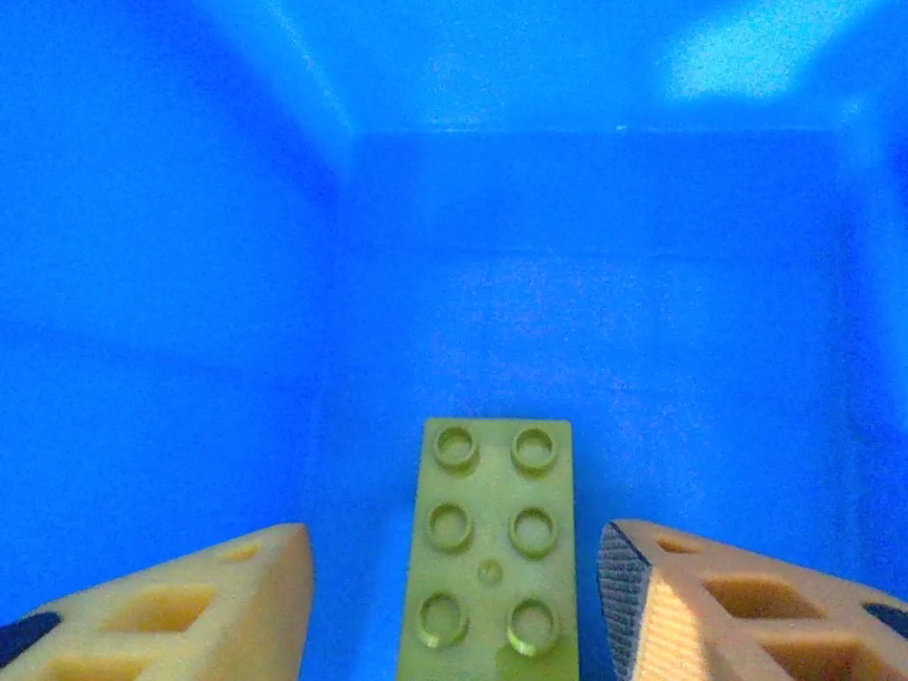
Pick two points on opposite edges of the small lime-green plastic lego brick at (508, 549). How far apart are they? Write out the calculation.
Real size ≈ 3.1 cm
Edges: (412, 549), (573, 549)
Apparent size = 573 - 412 = 161 px
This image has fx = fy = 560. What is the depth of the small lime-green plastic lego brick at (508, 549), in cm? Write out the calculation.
Depth = focal length × real size / apparent size = 560 × 3.1 / 161 = 10.8 cm
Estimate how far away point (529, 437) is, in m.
0.12
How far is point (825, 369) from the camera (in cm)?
12.9
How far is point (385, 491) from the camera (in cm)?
14.0
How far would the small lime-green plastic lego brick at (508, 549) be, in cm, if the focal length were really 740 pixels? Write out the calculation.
Depth = focal length × real size / apparent size = 740 × 3.1 / 161 = 14.2 cm
